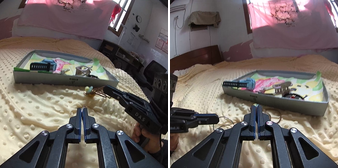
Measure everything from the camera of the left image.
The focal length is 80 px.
Q1. What's the distance to the surface at (x=111, y=25) from the camera position (metres)? Digits only.
A1. 1.136

Q2. What's the distance to the cream blanket at pixel (x=18, y=109) from the camera position (metres)? Digits only.
A2. 0.102

Q3. What's the distance to the surface at (x=143, y=52) from the camera position (metres)? Digits only.
A3. 1.439

Q4. What's the distance to the surface at (x=84, y=98) from the camera position (metres)? Digits only.
A4. 0.186

Q5. What's the distance to the surface at (x=33, y=35) from the camera position (metres)? Digits only.
A5. 0.771

Q6. What's the distance to the surface at (x=38, y=67) from the camera position (metres)? Digits only.
A6. 0.151

Q7. Compared with the surface at (x=71, y=142), is the surface at (x=82, y=94) closer to the camera? Write 1 for yes and 0 for no.
A7. 0

